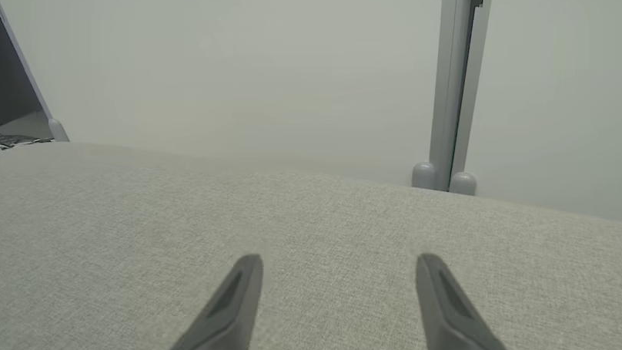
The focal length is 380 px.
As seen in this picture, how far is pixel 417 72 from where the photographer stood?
0.584 m

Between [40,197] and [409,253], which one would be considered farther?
[40,197]

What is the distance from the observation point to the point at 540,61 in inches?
19.20

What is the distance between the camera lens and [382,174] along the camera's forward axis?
2.246ft

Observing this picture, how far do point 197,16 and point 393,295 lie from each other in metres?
0.663

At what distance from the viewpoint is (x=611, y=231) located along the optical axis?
10.01 inches

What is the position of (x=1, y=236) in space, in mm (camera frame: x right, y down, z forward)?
(-239, 47, 296)

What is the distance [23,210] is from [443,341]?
0.380 meters

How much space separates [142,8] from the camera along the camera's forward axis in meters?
0.764

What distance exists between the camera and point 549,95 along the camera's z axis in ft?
1.632

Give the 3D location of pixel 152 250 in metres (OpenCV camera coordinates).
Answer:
(-0.108, 0.052, 0.258)

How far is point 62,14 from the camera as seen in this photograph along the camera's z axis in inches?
34.03

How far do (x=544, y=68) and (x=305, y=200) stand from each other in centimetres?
38.2

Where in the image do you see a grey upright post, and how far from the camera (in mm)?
(459, 52), 548 mm

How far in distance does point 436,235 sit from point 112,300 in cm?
20.7

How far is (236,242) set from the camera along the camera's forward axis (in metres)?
0.260

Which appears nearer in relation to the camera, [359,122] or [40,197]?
[40,197]

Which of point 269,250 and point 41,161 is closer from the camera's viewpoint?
point 269,250
